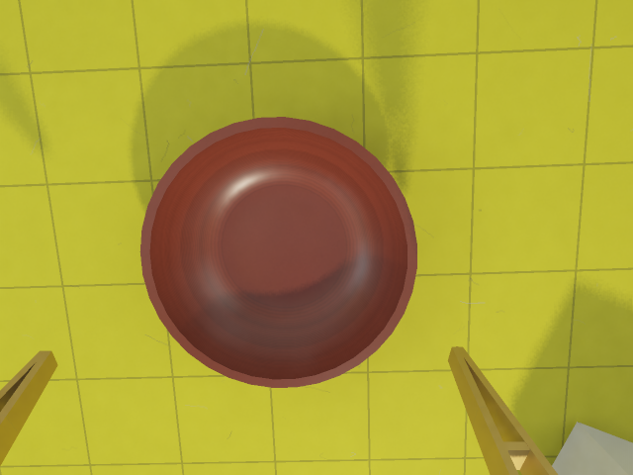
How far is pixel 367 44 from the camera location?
137mm

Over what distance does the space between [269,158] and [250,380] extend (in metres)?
0.072

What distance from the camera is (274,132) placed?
0.401 feet

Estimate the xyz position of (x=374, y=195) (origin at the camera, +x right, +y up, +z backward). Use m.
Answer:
(0.018, 0.013, -0.130)

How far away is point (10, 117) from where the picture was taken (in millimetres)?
143

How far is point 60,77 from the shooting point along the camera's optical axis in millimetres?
140

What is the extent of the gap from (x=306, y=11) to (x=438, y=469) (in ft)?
0.578

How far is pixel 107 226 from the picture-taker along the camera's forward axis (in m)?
0.149

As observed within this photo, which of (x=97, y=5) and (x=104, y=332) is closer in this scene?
(x=97, y=5)

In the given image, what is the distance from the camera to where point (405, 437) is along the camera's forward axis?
0.532 ft

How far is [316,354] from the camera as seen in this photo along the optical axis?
0.139 m

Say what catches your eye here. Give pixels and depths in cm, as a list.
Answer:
- bowl (279, 252): 14.6 cm

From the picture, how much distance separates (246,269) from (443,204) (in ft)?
0.240

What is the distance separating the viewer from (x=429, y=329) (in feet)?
0.504

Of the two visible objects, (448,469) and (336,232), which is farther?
(448,469)

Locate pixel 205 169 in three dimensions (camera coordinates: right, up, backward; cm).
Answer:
(-3.5, 2.1, -12.9)

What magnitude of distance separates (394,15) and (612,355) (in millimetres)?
145
